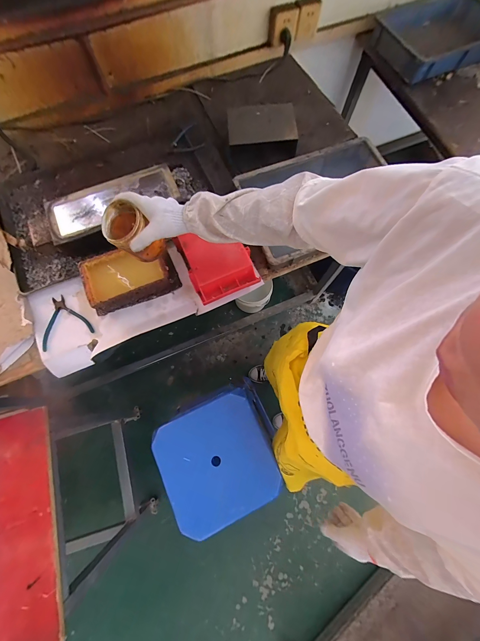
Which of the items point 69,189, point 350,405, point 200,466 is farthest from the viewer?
point 69,189

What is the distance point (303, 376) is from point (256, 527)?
3.863 feet

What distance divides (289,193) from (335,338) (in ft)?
0.799

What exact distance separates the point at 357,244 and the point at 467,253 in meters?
0.136

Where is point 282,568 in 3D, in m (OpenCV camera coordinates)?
(0.198, 1.151, 1.170)

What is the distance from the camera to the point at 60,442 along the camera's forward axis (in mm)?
1234

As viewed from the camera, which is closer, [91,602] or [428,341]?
[428,341]

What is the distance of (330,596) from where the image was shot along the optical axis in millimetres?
1116

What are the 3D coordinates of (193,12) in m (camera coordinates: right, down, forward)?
(-0.158, -1.044, 0.856)

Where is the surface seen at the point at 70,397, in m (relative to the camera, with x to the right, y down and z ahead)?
(-0.820, 0.373, 1.222)

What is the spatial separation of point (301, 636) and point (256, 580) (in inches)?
10.23

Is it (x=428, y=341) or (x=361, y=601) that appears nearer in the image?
(x=428, y=341)

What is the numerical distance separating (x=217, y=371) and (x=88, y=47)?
1.364 metres

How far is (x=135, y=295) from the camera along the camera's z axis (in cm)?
64.9

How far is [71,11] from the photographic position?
729 millimetres

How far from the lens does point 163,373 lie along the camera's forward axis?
1.397 metres

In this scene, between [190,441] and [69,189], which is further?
[69,189]

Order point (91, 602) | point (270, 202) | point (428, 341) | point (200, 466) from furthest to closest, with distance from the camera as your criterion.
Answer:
1. point (91, 602)
2. point (200, 466)
3. point (270, 202)
4. point (428, 341)

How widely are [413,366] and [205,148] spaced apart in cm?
89.0

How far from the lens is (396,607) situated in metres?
1.032

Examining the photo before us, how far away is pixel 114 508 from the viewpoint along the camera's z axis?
1241 millimetres

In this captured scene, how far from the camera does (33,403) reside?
1.135 metres

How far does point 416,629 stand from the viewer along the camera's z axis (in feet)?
3.320
